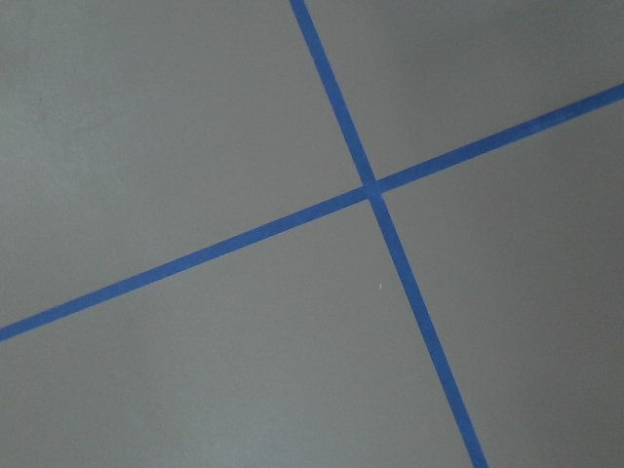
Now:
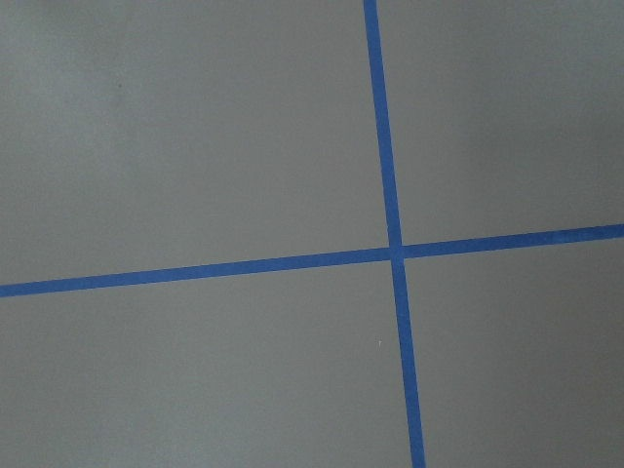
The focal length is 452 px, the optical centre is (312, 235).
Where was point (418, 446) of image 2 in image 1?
[448, 378]
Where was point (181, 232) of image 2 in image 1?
[148, 231]
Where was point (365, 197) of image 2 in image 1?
[324, 141]
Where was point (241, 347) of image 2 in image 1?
[242, 330]
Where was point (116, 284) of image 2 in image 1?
[98, 302]
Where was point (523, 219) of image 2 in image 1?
[493, 118]
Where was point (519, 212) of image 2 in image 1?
[486, 111]
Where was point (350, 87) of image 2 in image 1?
[277, 30]
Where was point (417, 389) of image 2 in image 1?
[431, 322]
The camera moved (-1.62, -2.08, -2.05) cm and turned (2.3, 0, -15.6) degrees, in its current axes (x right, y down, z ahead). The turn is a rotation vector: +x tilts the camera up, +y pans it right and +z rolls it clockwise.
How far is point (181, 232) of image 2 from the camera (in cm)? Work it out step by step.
Match in image 1: (148, 231)
Lens distortion: small
With the camera's turn undone = (148, 231) rotated by (-2.3, 0, 15.6) degrees = (153, 205)
Parallax in x = 153 - 181 = -28 px
Pixels from centre = 153 - 312 = -159 px
Depth = (focal length * move right - pixels from centre * move ahead) / parallax = (452 * (-1.62) - (-159) * (-2.05)) / (-28) = (-732.24 - 325.95) / (-28) = -1058.19 / (-28) = 37.8 cm
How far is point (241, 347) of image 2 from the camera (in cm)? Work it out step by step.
Match in image 1: (242, 330)
Lens distortion: small
With the camera's turn undone = (242, 330) rotated by (-2.3, 0, 15.6) degrees = (216, 326)
Parallax in x = 216 - 241 = -25 px
Pixels from centre = 216 - 312 = -96 px
Depth = (focal length * move right - pixels from centre * move ahead) / parallax = (452 * (-1.62) - (-96) * (-2.05)) / (-25) = (-732.24 - 196.8) / (-25) = -929.04 / (-25) = 37.2 cm
